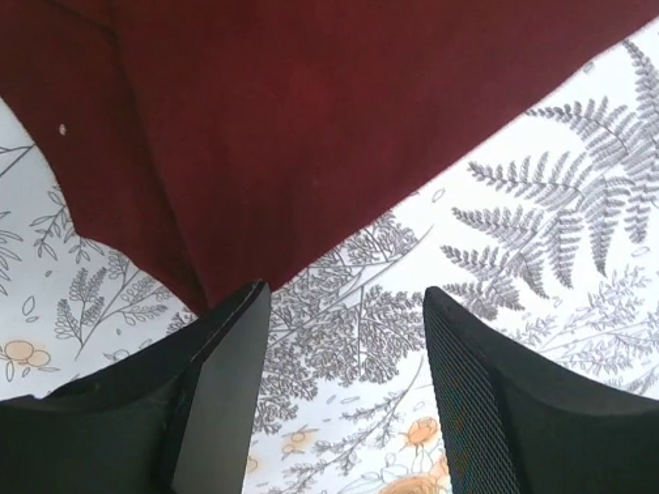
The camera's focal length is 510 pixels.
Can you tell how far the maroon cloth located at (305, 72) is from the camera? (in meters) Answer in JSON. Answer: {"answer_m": 0.164}
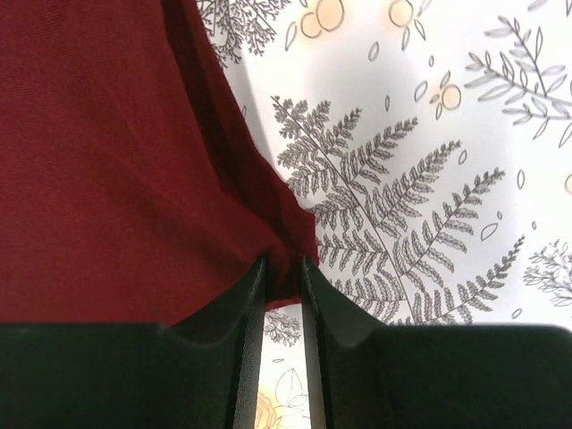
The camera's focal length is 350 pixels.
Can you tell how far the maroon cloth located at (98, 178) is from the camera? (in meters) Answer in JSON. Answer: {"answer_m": 0.139}
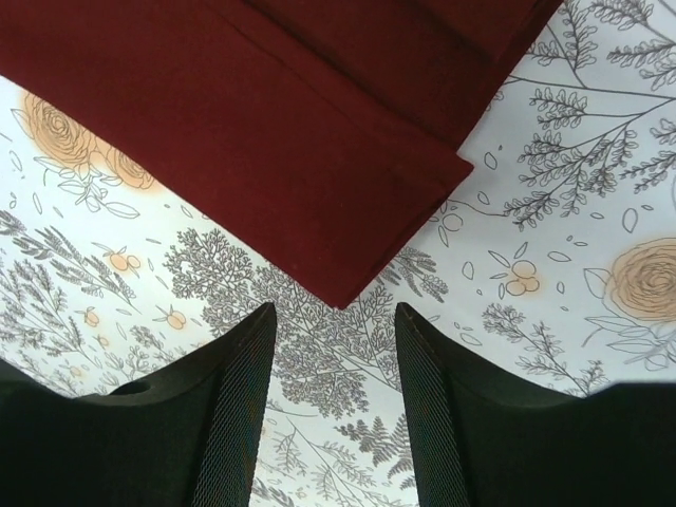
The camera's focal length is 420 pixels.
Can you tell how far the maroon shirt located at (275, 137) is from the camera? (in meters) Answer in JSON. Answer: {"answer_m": 0.173}
